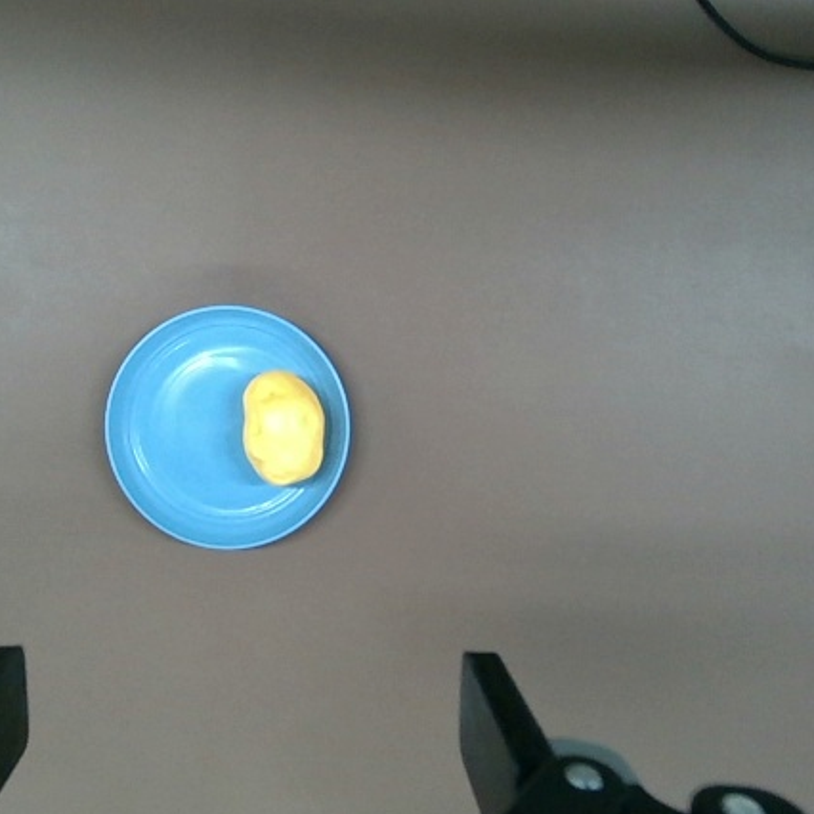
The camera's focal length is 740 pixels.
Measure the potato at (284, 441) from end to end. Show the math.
True size ~ 9.1 cm
Edges: (284, 371), (284, 486)
Size in pixels = 486 - 371 = 115 px
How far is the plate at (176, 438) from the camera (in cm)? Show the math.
True size ~ 20.2 cm
Edges: (104, 428), (350, 428)
Size in pixels = 350 - 104 = 246 px
Distance = focal length * true size / size in pixels = 740 * 20.2 / 246 = 60.8 cm
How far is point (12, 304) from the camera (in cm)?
61.7
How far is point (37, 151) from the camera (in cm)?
61.1
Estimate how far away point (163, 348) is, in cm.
60.6
